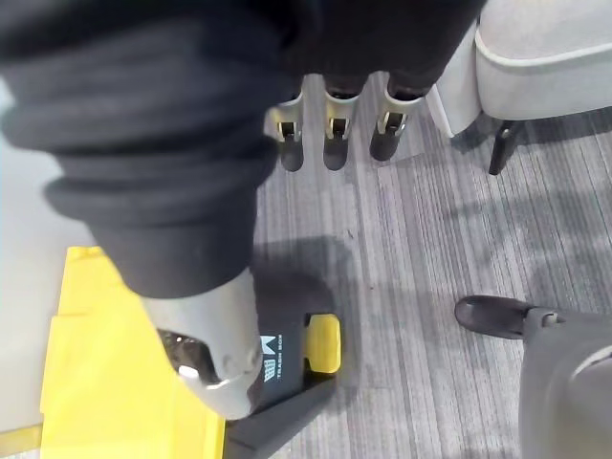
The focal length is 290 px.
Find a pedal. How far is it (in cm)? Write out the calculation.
Pixel: (326, 343)
Endpoints: (323, 314), (323, 374)
Span in pixels = 374 − 314 = 60 px
True span ≈ 12.3 cm
Distance from the camera = focal length × true span / span in pixels = 290 × 12.3 / 60 = 59.5 cm
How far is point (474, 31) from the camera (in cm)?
28.3
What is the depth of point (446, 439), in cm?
52.2
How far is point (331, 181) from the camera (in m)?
0.735
